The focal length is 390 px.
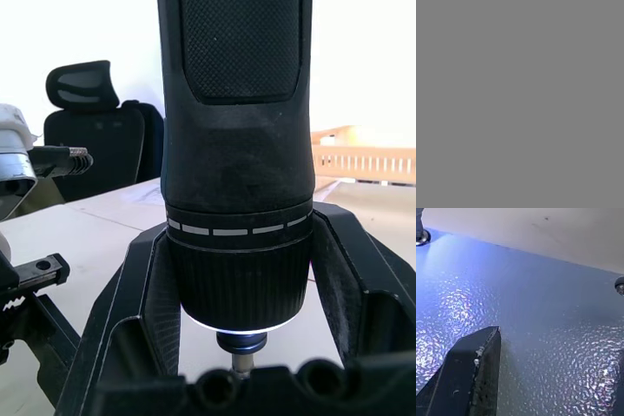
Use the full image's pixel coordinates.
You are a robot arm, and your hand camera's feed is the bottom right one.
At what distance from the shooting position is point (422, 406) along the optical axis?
68mm

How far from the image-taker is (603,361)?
4.14 inches

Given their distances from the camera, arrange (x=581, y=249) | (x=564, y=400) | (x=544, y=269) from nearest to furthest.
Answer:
(x=564, y=400), (x=544, y=269), (x=581, y=249)

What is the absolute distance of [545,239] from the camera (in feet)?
0.608

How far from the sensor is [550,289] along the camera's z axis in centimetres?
11.8

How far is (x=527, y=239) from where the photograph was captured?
184 mm

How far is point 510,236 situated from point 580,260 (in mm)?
35

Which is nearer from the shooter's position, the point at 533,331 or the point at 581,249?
the point at 533,331

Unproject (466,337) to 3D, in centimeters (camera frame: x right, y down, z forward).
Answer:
(-1.2, 0.6, 8.7)

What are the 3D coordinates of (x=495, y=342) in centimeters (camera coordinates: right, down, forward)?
(-0.6, 0.7, 9.2)

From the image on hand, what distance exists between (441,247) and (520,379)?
0.051m

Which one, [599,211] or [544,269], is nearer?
[544,269]

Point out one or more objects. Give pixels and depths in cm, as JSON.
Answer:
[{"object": "grey lid", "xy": [552, 369], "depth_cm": 10.4}]

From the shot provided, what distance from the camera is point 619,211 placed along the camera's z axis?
20.0 centimetres

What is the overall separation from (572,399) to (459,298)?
4.4 cm

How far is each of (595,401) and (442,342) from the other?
4.4cm

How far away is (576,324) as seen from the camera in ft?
0.366

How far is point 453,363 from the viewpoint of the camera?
0.245 ft
